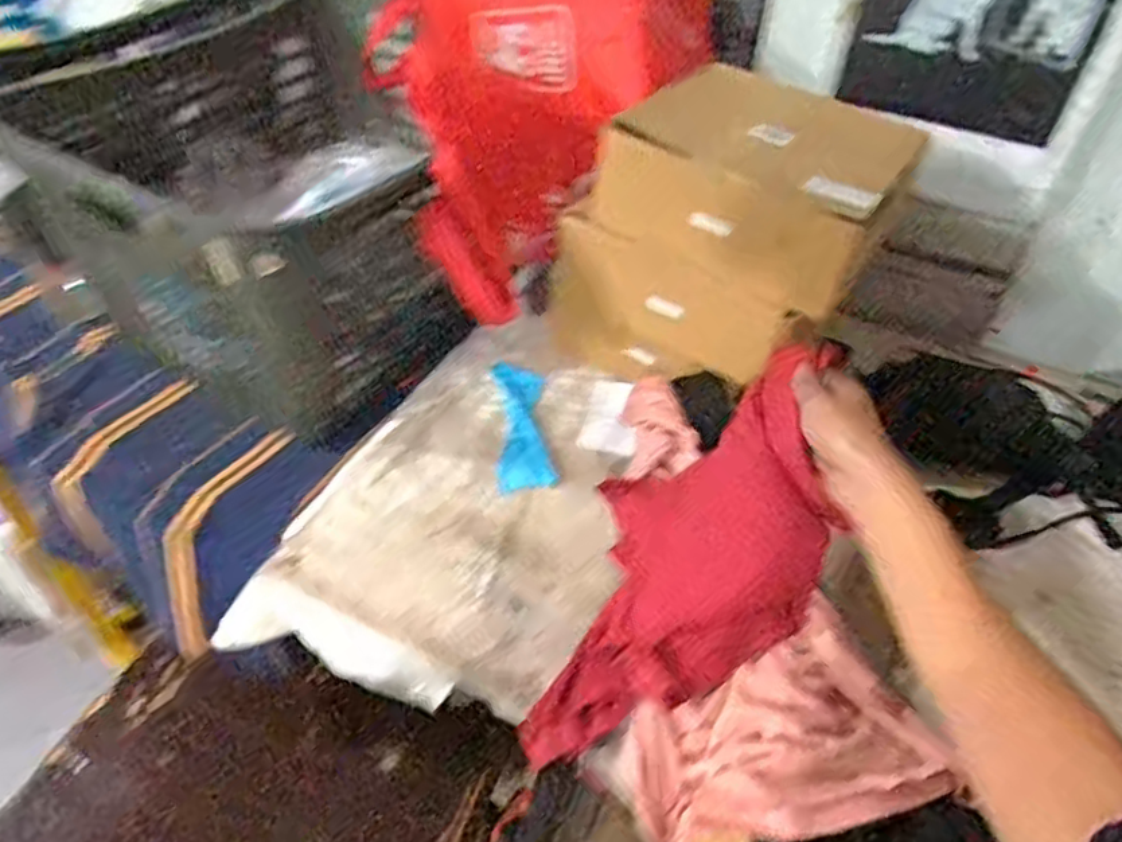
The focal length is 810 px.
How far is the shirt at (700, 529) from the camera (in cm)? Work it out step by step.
Edge pixels: (835, 345), (535, 768)
True span ≈ 43.0 cm
Span in pixels = √((835 - 535)² + (768 - 345)²) = 519 px
Distance from the camera = focal length · true span / span in pixels = 810 · 43.0 / 519 = 67.1 cm
